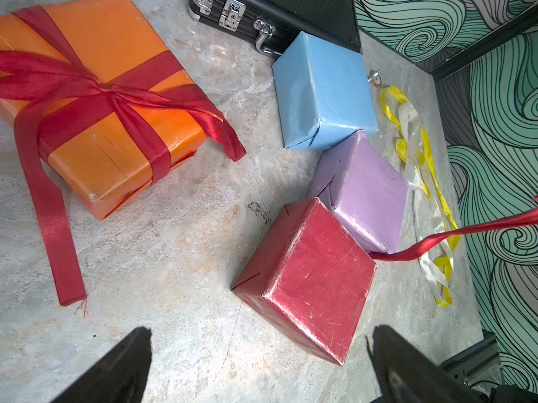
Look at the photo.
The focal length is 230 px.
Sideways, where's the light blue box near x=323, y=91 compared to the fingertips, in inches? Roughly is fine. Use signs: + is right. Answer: 3
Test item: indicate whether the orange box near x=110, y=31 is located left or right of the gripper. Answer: left
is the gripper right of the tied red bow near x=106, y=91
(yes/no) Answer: yes
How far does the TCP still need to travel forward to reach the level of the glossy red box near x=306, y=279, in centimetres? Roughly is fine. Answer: 12
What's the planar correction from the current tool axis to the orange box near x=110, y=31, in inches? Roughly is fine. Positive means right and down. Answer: -5, -5
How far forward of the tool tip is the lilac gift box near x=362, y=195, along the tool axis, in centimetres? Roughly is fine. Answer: 22
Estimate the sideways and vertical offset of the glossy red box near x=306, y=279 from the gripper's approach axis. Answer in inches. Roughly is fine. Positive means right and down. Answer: 2, 4
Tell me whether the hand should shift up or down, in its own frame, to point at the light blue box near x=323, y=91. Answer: up
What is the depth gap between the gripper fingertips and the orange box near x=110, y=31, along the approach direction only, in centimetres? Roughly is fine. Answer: 17
